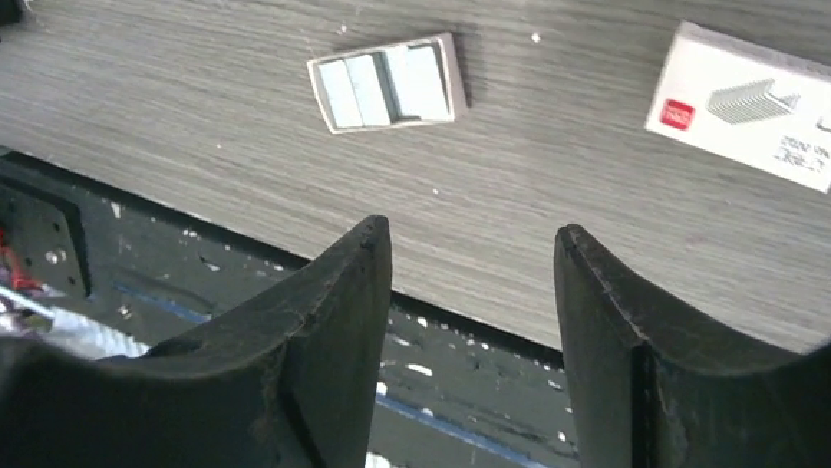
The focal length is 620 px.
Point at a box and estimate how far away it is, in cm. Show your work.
Position in the image: (758, 105)
Edges: (742, 163), (780, 53)
Apparent size = √((780 - 742)² + (163 - 53)²) = 116 px
Physical size ≈ 3.2 cm
Distance = focal length · physical size / apparent size = 620 · 3.2 / 116 = 17.1 cm
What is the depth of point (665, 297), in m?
0.098
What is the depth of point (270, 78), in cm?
26.2
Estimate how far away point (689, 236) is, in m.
0.213
